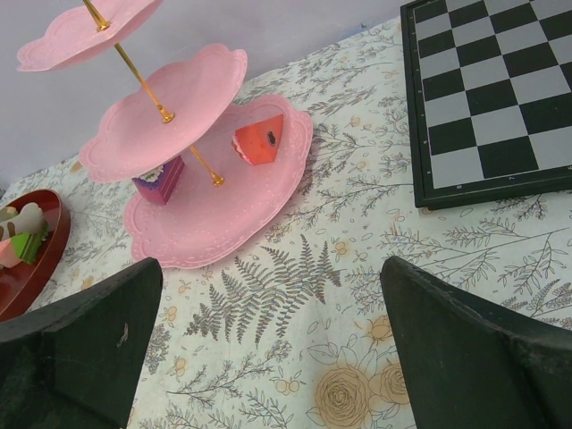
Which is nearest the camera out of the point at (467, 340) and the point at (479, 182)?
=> Should be the point at (467, 340).
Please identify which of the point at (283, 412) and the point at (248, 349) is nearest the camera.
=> The closer one is the point at (283, 412).
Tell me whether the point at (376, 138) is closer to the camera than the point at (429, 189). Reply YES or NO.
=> NO
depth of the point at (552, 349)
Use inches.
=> It's 2.4 inches away.
